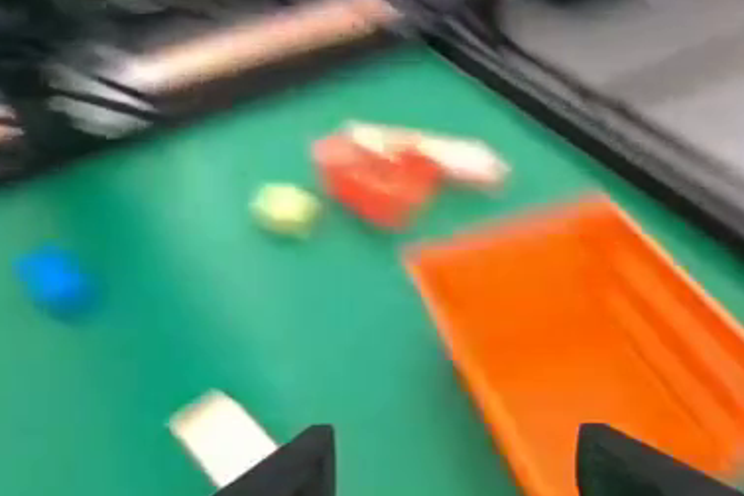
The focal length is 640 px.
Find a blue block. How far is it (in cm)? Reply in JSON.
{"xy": [56, 280], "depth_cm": 39.8}
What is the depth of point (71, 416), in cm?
33.7
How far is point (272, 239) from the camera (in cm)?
42.7
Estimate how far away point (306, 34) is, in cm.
62.2
